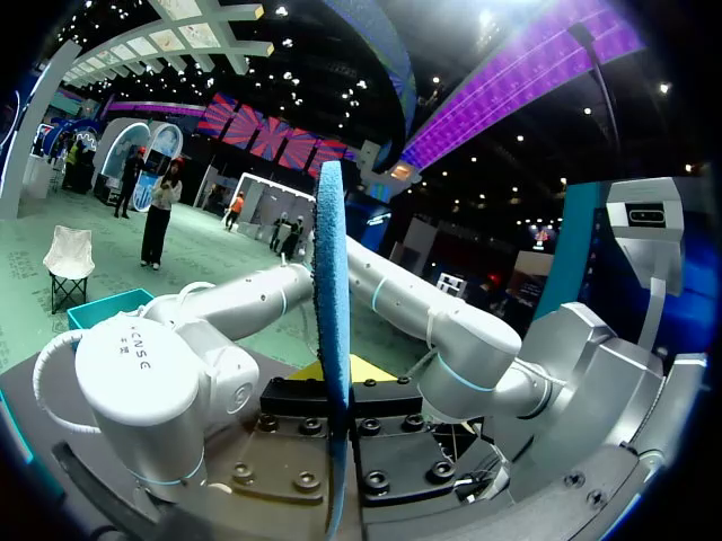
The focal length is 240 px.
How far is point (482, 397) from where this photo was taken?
301mm

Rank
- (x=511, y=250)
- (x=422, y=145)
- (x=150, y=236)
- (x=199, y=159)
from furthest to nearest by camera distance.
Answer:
1. (x=199, y=159)
2. (x=422, y=145)
3. (x=511, y=250)
4. (x=150, y=236)

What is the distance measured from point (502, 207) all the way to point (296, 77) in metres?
6.474

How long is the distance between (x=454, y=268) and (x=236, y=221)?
21.664 feet

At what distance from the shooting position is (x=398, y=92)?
3685mm

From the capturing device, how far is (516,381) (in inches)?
12.60

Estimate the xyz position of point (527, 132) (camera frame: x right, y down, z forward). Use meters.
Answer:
(3.757, -2.948, 3.447)

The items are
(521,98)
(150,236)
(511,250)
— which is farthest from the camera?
(511,250)

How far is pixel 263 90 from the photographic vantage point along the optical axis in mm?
5192

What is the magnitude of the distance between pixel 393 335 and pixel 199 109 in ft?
28.713

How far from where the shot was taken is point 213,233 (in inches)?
224.77

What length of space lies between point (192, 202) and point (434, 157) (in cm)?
753.5

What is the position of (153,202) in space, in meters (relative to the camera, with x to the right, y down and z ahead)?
(-2.680, -0.910, 2.302)

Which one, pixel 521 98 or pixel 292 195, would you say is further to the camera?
pixel 292 195

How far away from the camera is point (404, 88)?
3623 millimetres

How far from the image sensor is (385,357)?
10.662 feet

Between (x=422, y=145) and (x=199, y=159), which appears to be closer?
(x=422, y=145)

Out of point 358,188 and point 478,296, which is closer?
point 478,296

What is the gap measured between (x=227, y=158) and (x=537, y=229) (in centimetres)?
910.4

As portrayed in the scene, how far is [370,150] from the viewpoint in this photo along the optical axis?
6.429 m

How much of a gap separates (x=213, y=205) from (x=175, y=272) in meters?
4.697

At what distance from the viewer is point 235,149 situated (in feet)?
20.703

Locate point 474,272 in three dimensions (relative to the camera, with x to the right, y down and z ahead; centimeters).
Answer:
(310.5, 6.6, 553.5)
